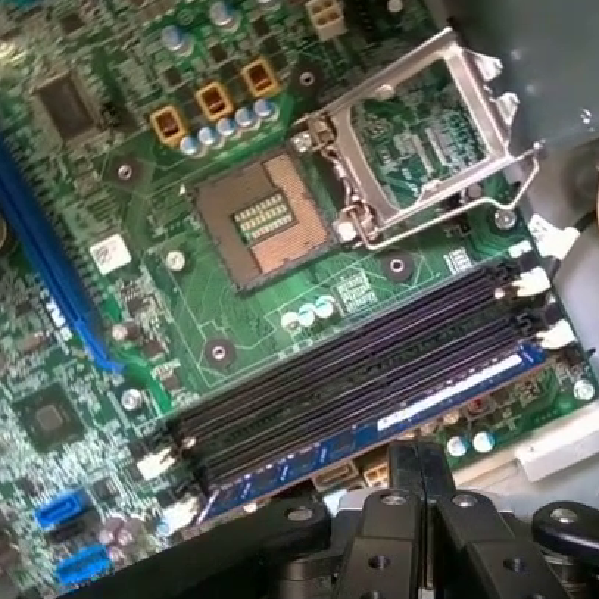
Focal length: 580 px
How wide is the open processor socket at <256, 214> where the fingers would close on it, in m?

0.039

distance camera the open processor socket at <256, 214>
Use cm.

21.5

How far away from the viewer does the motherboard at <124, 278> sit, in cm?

21.8

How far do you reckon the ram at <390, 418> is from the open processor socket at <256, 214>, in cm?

8.9

